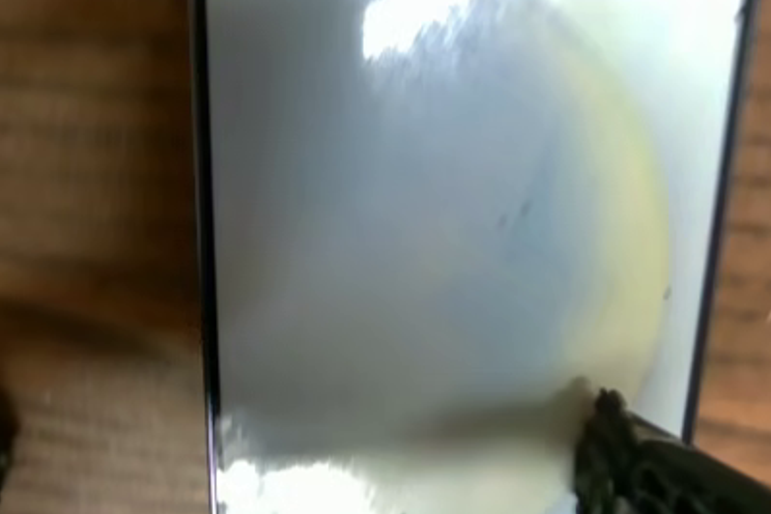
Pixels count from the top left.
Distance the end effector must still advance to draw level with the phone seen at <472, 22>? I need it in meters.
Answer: 0.013
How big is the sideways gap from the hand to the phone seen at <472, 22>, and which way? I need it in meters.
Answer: 0.023 to the right
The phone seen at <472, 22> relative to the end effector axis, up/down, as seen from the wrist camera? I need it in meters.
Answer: 0.059 up
